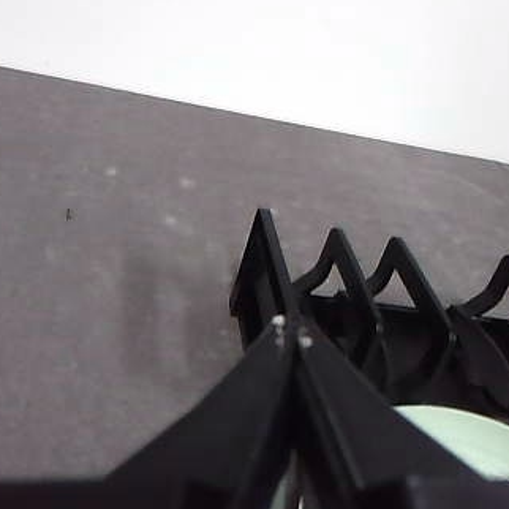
Estimate how much forward motion is left before the fingertips draw level with the green plate near x=486, y=448. Measure in cm.
21.7 cm.
Is the green plate near x=486, y=448 left or right of the robot hand?
Right.
How much do I need to move up or down, in my own frame, to center the gripper on the green plate near x=486, y=448, in cm?
Down by 20.4 cm.
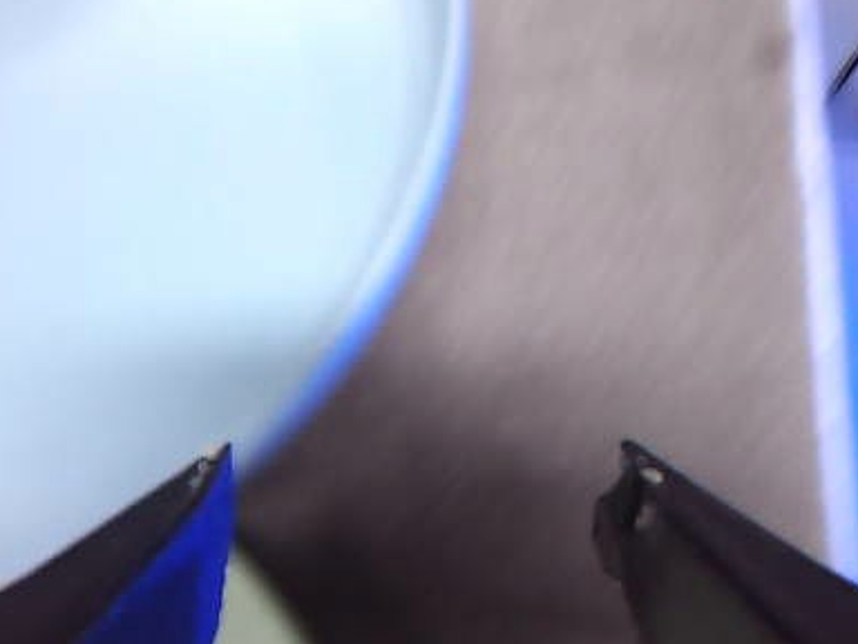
Estimate how much forward motion is left before the fingertips draw level with the blue plate near x=70, y=139. Measure in cm.
14.7 cm.
Is the blue plate near x=70, y=139 left or right of the robot hand?
Left.
How much do I need to move up or down, in my own frame, to center the gripper on the blue plate near x=70, y=139, in cm?
Up by 1.1 cm.
